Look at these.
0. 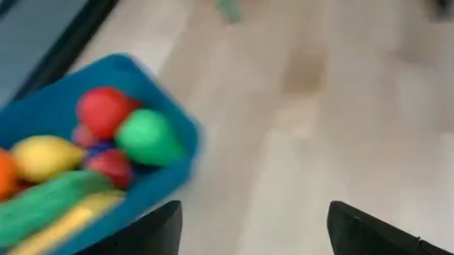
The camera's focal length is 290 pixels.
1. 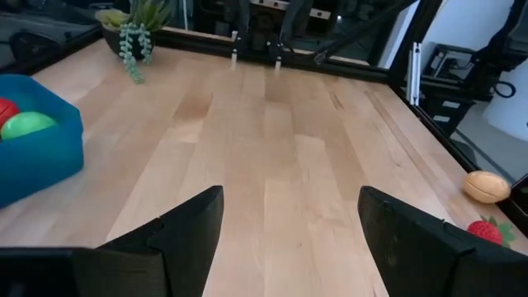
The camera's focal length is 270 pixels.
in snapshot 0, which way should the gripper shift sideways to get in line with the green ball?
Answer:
left
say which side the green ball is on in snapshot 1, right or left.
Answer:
left
